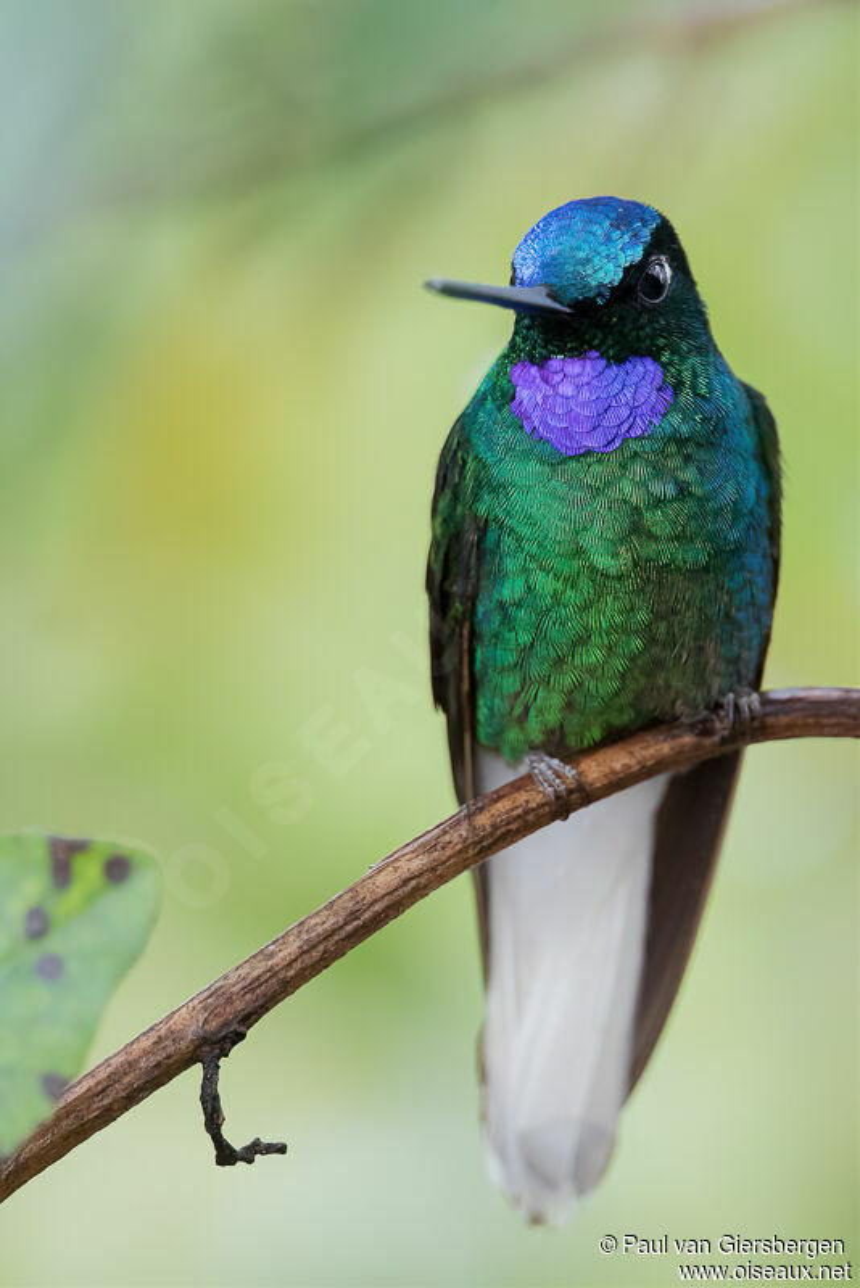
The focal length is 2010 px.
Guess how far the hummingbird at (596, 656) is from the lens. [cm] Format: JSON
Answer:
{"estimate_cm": 18.0}
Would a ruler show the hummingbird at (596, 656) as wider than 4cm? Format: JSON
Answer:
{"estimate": false}
